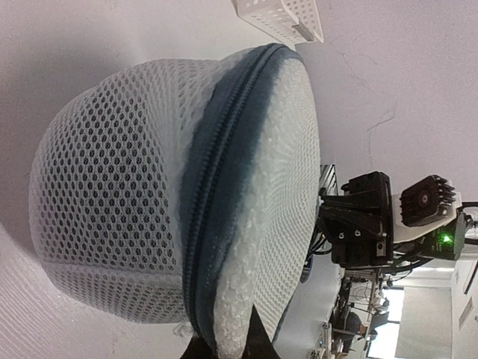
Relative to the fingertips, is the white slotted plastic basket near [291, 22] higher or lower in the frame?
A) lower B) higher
B
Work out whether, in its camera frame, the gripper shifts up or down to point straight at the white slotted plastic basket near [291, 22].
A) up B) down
A
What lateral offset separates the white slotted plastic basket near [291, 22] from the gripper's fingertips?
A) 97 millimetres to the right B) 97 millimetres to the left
A
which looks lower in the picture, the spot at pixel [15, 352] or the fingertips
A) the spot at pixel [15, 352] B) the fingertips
A
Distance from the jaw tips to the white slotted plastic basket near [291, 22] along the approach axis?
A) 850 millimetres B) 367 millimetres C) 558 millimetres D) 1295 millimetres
B
